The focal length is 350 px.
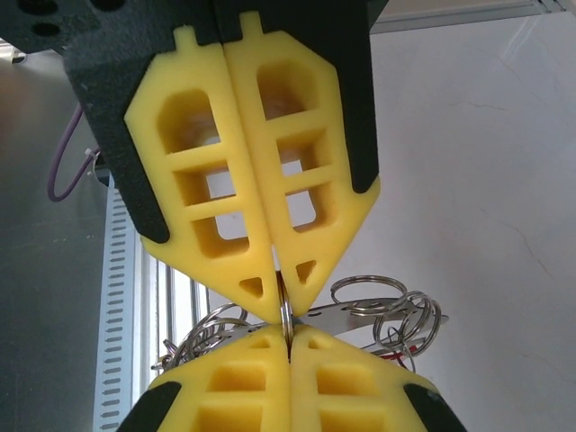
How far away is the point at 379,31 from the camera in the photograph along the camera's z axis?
644mm

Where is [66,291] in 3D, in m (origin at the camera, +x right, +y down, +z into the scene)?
(-0.270, 0.092, 0.430)

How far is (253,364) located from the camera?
0.07 metres

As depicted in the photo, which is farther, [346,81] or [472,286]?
[472,286]

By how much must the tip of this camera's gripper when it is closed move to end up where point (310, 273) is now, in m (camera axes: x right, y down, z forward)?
(0.004, -0.020, -0.012)

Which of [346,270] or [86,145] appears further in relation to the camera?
[86,145]

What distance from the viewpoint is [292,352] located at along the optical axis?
0.07 meters

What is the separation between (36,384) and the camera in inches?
15.14

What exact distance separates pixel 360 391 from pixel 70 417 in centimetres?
42.6

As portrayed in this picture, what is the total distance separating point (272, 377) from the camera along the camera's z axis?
0.07m

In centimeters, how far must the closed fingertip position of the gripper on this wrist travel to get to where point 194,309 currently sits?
35.2

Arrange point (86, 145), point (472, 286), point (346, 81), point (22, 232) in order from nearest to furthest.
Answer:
point (346, 81), point (472, 286), point (22, 232), point (86, 145)

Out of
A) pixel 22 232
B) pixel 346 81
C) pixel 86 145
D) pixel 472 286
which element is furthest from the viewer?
pixel 86 145

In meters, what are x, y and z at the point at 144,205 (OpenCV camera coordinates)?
(-0.027, -0.002, 0.068)

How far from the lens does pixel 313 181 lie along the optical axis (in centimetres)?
7.2

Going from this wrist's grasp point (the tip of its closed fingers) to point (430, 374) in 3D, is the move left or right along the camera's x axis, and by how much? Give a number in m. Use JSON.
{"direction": "right", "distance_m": 0.158}

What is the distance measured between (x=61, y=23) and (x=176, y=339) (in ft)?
1.26

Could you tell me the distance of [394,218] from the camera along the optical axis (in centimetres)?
47.1

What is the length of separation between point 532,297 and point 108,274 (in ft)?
1.71

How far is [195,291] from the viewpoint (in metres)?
0.43

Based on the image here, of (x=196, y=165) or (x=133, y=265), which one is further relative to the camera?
(x=133, y=265)

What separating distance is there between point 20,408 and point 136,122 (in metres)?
0.46

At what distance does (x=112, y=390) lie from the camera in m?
0.38

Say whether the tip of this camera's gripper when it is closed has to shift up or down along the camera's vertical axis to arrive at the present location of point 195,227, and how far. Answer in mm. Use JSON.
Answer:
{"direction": "up", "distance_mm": 31}

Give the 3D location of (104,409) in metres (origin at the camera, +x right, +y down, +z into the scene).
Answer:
(-0.194, 0.206, 0.374)

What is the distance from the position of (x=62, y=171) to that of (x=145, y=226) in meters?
0.53

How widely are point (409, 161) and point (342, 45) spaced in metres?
0.48
